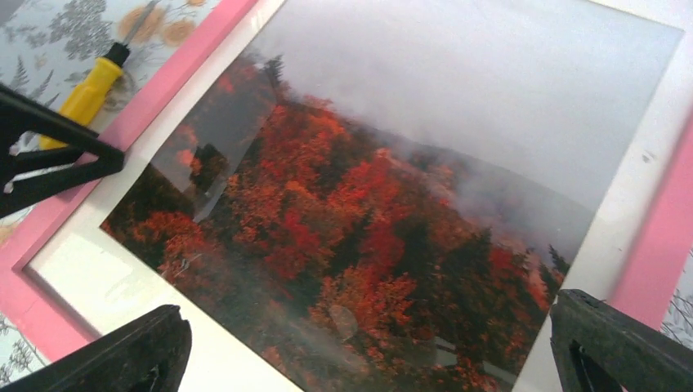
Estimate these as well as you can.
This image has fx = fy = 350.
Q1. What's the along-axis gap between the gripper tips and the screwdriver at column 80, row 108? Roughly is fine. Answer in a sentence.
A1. The axial distance from the jaws to the screwdriver at column 80, row 108 is 19 centimetres.

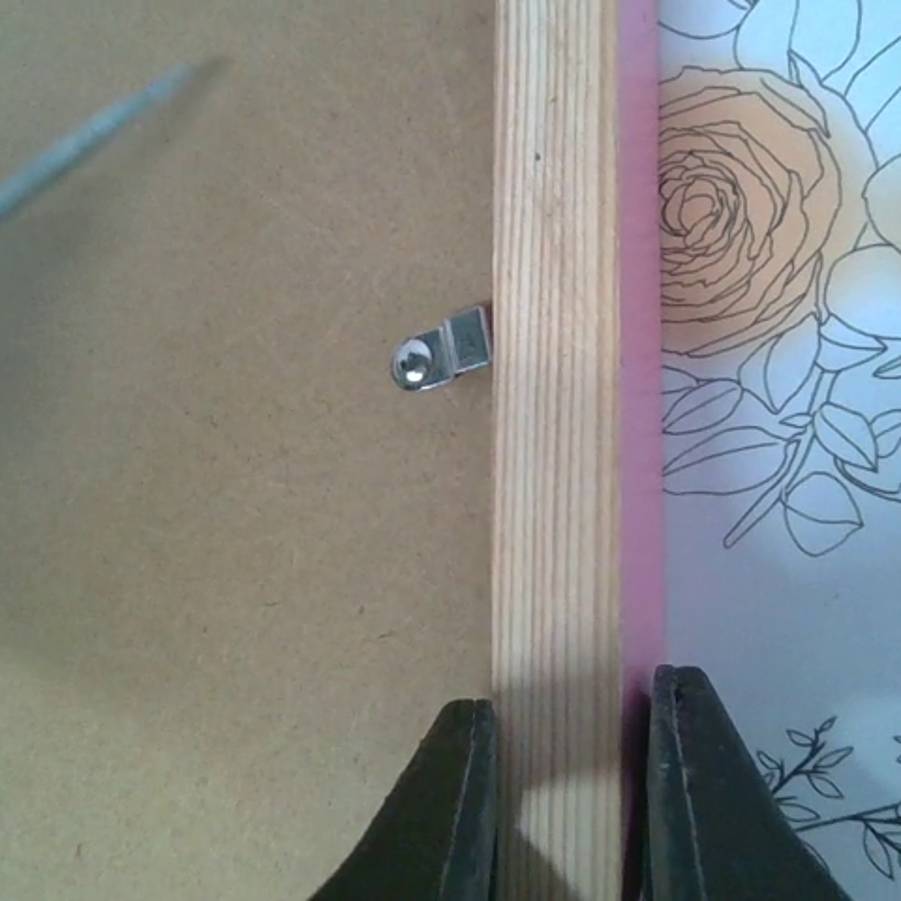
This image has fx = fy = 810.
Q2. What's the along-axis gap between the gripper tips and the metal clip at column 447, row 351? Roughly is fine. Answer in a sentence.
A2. The axial distance from the jaws to the metal clip at column 447, row 351 is 3 centimetres.

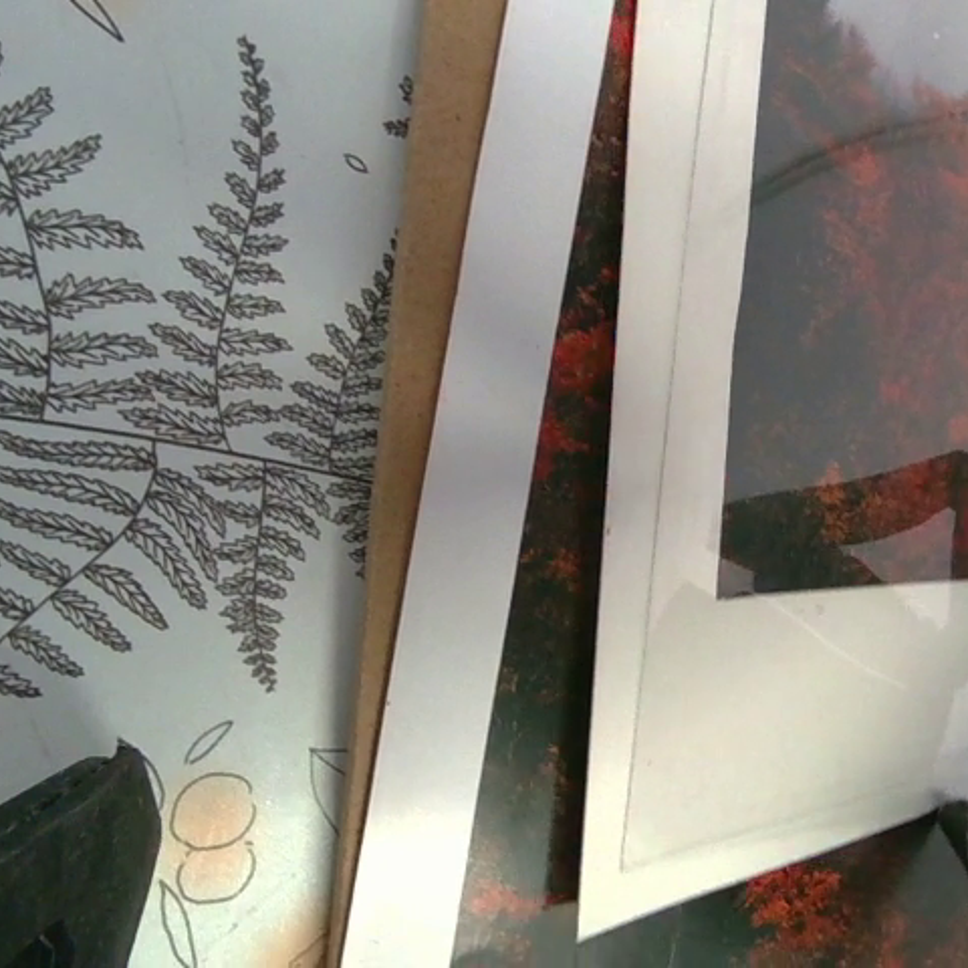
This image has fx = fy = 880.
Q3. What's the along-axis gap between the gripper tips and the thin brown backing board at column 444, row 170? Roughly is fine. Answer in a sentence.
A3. The axial distance from the jaws to the thin brown backing board at column 444, row 170 is 5 centimetres.

